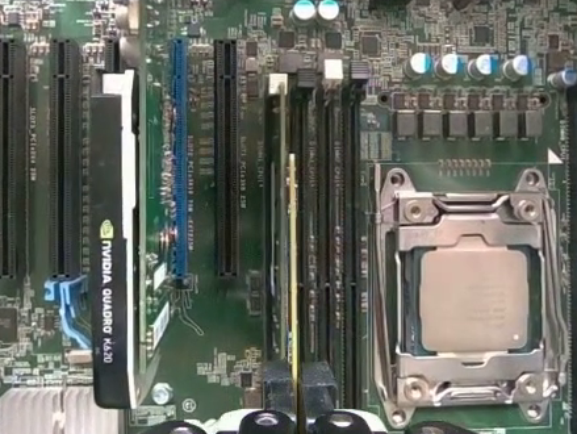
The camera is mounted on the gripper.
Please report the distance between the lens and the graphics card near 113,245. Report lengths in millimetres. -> 131 millimetres
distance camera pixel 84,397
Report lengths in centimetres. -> 19.2 centimetres
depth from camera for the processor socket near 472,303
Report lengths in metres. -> 0.209 metres
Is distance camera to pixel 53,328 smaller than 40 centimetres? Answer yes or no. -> Yes
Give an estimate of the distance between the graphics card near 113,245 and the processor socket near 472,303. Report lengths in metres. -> 0.142 metres
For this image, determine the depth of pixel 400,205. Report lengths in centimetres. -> 20.7 centimetres
